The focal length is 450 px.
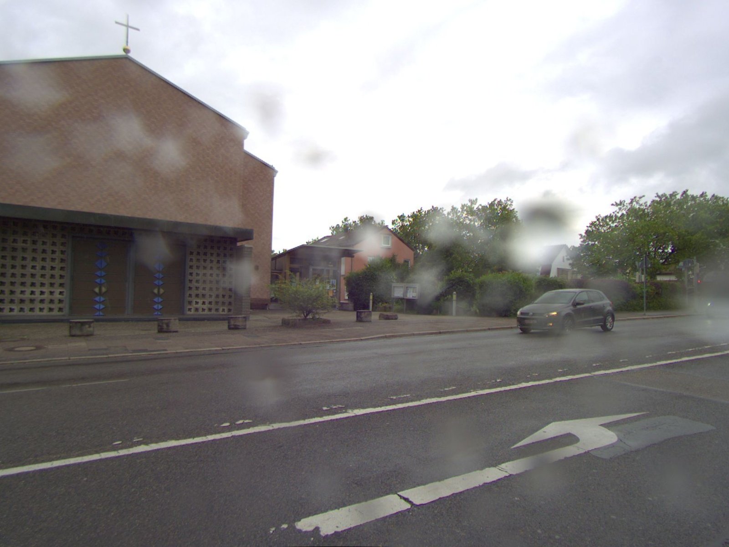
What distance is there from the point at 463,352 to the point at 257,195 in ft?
69.9

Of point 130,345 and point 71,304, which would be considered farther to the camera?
point 71,304

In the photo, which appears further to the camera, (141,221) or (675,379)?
(141,221)

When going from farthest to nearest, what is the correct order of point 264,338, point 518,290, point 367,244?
point 367,244 → point 518,290 → point 264,338

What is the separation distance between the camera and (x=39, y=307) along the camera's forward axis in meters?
16.1

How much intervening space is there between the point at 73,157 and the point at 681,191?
57303 millimetres

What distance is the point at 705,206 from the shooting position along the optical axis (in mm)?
50147

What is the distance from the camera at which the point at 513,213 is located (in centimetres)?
6554

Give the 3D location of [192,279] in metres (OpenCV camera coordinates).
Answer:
(-7.65, 0.26, 19.50)

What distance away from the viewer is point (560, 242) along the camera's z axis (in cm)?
7302

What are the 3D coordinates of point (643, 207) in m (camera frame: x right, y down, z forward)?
(31.37, -7.17, 52.60)

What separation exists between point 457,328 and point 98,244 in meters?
14.3

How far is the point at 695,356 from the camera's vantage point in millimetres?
9123

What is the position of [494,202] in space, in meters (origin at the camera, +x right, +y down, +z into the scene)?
(19.27, -10.14, 68.43)

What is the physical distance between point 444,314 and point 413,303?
5320 millimetres

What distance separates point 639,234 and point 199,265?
4769 cm

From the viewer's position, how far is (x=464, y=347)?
1029 centimetres

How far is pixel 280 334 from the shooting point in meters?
12.7

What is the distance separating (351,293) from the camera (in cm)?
3092

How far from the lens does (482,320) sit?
715 inches

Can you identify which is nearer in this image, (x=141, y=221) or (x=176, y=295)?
(x=141, y=221)

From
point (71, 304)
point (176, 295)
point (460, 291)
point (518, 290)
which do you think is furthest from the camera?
point (460, 291)

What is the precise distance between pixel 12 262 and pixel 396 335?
14.2 meters
